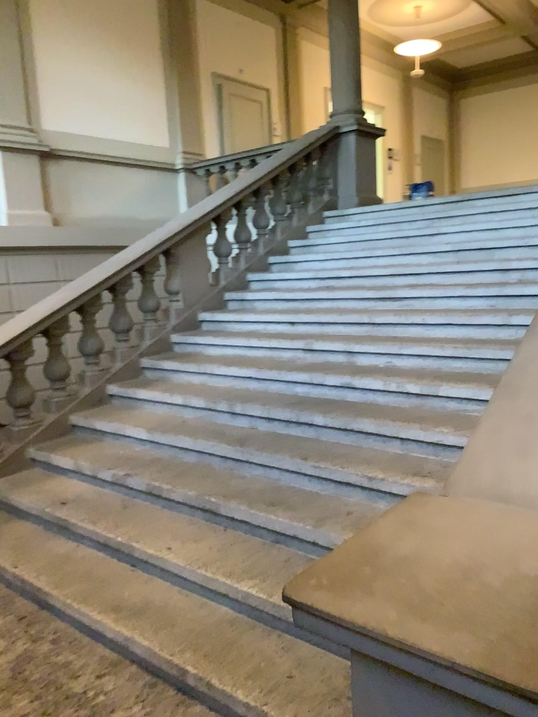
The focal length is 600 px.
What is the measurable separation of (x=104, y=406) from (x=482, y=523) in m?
3.43

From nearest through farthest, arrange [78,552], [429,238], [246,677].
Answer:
[246,677]
[78,552]
[429,238]

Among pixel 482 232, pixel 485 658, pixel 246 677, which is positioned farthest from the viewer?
pixel 482 232

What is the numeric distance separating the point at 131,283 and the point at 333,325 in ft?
5.44

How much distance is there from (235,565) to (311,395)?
1.26m

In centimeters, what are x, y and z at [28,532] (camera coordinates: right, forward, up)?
(-133, 333, -101)

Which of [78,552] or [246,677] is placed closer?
[246,677]

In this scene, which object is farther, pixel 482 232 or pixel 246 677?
pixel 482 232

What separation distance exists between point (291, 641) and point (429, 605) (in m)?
1.40

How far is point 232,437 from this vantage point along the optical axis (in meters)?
3.49

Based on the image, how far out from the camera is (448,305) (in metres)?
4.03

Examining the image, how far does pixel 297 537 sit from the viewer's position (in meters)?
2.60

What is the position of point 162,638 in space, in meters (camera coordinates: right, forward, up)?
(-0.41, 2.35, -1.13)

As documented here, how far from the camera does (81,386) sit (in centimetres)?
439

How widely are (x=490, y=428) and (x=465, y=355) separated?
182 cm

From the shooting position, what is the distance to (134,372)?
4.70 metres

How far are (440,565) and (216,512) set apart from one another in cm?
195

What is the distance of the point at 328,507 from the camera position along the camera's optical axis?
8.91ft

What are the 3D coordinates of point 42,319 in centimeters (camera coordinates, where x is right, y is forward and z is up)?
(-157, 416, 22)

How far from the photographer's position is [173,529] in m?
2.94

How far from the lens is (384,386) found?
3.40m

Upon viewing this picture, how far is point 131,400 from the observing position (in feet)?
14.0

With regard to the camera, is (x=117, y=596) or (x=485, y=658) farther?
(x=117, y=596)
